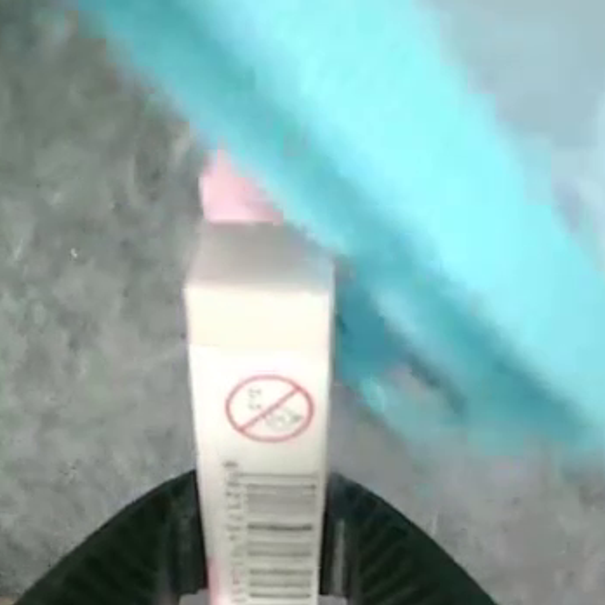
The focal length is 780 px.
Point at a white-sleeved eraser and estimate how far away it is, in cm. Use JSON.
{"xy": [261, 459], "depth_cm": 10.8}
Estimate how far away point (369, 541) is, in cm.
11.3
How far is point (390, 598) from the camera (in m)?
0.10
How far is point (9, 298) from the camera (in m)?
0.20
